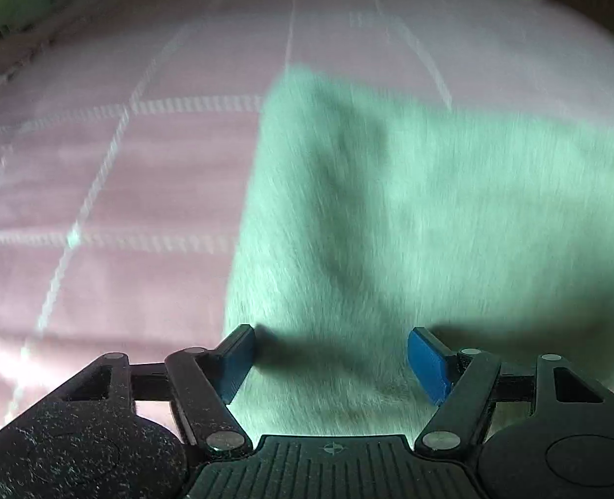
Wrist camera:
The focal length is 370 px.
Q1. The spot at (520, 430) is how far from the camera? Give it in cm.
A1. Depth: 5.8 cm.

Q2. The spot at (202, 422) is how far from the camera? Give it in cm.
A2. Depth: 6.8 cm.

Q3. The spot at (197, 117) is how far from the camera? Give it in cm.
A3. Depth: 34.6 cm.

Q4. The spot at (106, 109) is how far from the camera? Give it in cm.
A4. Depth: 37.3 cm.

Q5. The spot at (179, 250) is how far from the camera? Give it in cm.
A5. Depth: 25.8 cm.

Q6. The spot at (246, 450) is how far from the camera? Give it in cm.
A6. Depth: 6.3 cm.

